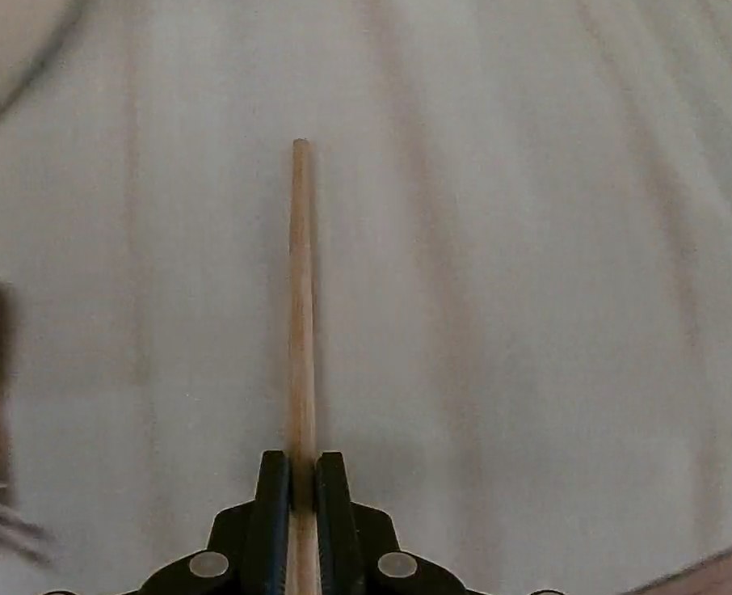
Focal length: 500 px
distance camera the spot at (286,25)
[inches]
6.2
Can you tell how far the spot at (460,389) is from the camera (inches)?
5.5
How far is the spot at (436,128) from where the picture was taken (inches)?
6.0
distance from camera to the spot at (457,147) (inches)?
6.0
Under 3 inches from the camera, the spot at (682,538)?
No
Where along the depth axis is the spot at (350,145), counting from the camera (inches)?
5.9
Let me know the depth of the spot at (283,128). [inches]
5.9
